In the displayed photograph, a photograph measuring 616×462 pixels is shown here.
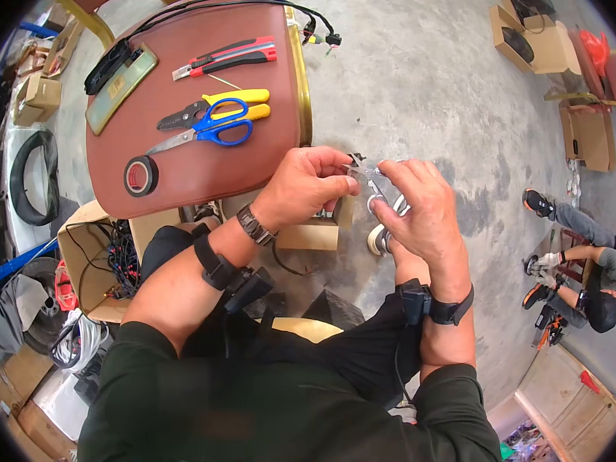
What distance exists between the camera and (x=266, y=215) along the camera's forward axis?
25.4 cm

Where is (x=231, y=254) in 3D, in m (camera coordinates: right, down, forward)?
(-0.085, 0.026, 0.253)

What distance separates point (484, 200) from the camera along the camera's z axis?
789 millimetres

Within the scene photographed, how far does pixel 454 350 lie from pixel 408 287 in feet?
0.42

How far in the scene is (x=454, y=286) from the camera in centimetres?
25.0

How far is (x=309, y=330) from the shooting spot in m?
0.58

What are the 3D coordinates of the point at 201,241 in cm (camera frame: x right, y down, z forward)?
(-12.7, 1.2, 26.0)

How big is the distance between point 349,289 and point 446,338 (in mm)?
585

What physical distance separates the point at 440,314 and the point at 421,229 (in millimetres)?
130

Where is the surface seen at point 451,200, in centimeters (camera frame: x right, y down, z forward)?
(16.7, -3.6, 23.8)

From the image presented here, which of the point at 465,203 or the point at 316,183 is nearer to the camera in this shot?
the point at 316,183

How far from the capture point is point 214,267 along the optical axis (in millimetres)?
248

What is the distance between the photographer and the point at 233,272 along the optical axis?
0.26 meters

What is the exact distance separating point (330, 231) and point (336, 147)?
0.28m

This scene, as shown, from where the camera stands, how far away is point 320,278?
828 millimetres

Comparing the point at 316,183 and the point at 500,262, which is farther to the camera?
the point at 500,262

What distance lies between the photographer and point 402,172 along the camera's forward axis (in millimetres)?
240

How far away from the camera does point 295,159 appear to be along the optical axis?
0.25m

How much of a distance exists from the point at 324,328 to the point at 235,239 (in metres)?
0.45

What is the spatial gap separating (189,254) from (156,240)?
137 millimetres
